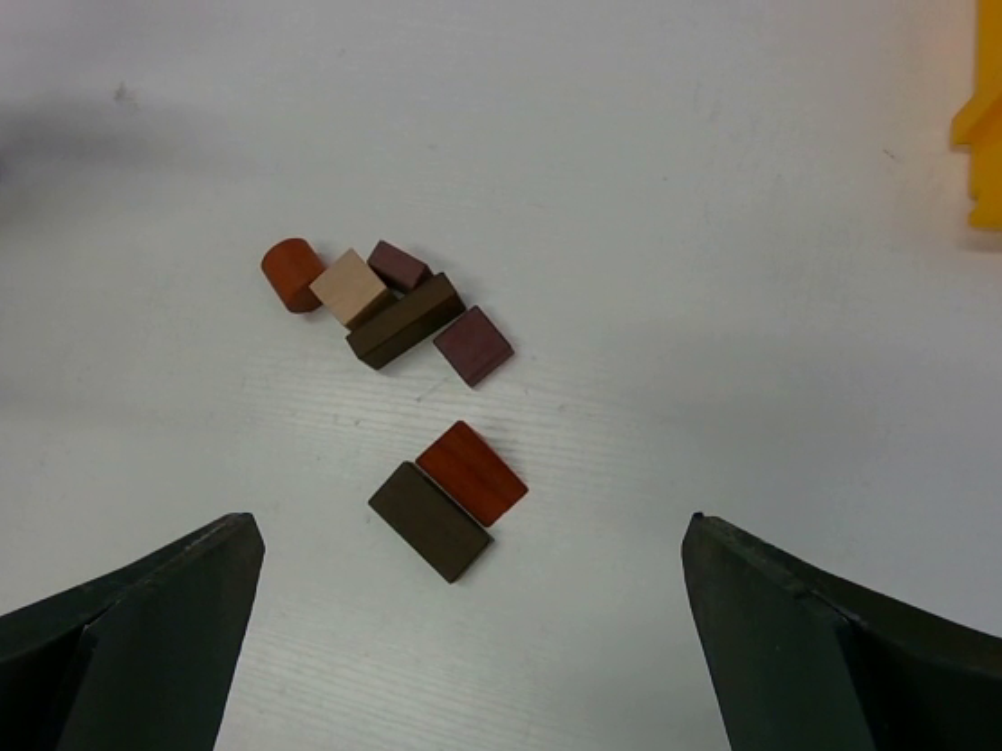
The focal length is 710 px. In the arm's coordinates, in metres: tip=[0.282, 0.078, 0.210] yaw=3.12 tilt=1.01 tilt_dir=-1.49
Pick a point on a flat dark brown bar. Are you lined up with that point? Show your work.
Flat dark brown bar: pixel (432, 520)
Spot straight below the gripper: (542, 533)
Offset right in the picture ≈ -0.053 m
Offset up in the picture ≈ 0.007 m
Picture right, in the arm's axes = (cos(yaw), sin(yaw)) = (cos(3.12), sin(3.12)) = (-1.000, 0.022)
Picture up, in the arm's axes = (-sin(yaw), cos(yaw)) = (-0.022, -1.000)
Move = offset right × picture right + offset up × picture up = -0.053 × (-1.000, 0.022) + 0.007 × (-0.022, -1.000) = (0.053, -0.008) m
Goal = tip + move = (0.282, 0.078) + (0.053, -0.008) = (0.335, 0.070) m
Length of the move = √(0.053² + (-0.008)²) = 0.054 m
Lined up (within 0.02 m)? 0.054 ≥ 0.02, so no
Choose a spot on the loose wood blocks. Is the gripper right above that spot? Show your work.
Loose wood blocks: pixel (398, 307)
Spot straight below the gripper: (542, 533)
Offset right in the picture ≈ -0.066 m
Offset up in the picture ≈ 0.111 m
Picture right, in the arm's axes = (cos(yaw), sin(yaw)) = (cos(3.12), sin(3.12)) = (-1.000, 0.022)
Picture up, in the arm's axes = (-sin(yaw), cos(yaw)) = (-0.022, -1.000)
Move = offset right × picture right + offset up × picture up = -0.066 × (-1.000, 0.022) + 0.111 × (-0.022, -1.000) = (0.064, -0.112) m
Goal = tip + move = (0.282, 0.078) + (0.064, -0.112) = (0.346, -0.034) m
Length of the move = √(0.064² + (-0.112)²) = 0.129 m
Lined up (within 0.02 m)? 0.129 ≥ 0.02, so no
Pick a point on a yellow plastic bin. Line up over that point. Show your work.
Yellow plastic bin: pixel (1001, 127)
Spot straight below the gripper: (542, 533)
Offset right in the picture ≈ 0.206 m
Offset up in the picture ≈ 0.173 m
Picture right, in the arm's axes = (cos(yaw), sin(yaw)) = (cos(3.12), sin(3.12)) = (-1.000, 0.022)
Picture up, in the arm's axes = (-sin(yaw), cos(yaw)) = (-0.022, -1.000)
Move = offset right × picture right + offset up × picture up = 0.206 × (-1.000, 0.022) + 0.173 × (-0.022, -1.000) = (-0.210, -0.168) m
Goal = tip + move = (0.282, 0.078) + (-0.210, -0.168) = (0.072, -0.090) m
Length of the move = √((-0.210)² + (-0.168)²) = 0.269 m
Lined up already (within 0.02 m)? 0.269 ≥ 0.02, so no
